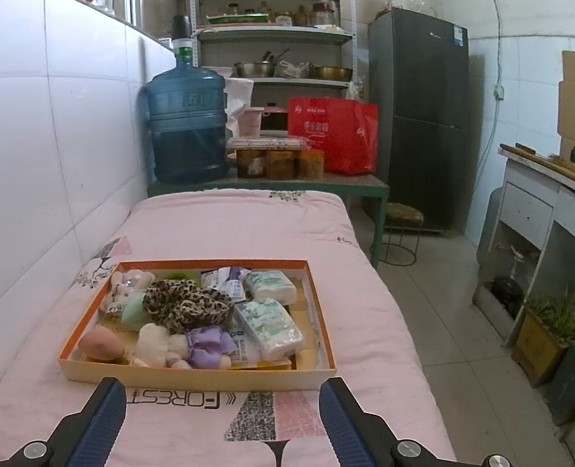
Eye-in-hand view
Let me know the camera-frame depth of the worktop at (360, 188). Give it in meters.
Its depth is about 1.096 metres.
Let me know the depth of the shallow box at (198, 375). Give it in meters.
Its depth is about 0.290 metres.
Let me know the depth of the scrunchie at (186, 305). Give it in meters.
Its depth is about 0.334 metres.
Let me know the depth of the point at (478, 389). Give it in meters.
Its depth is about 0.946 metres.
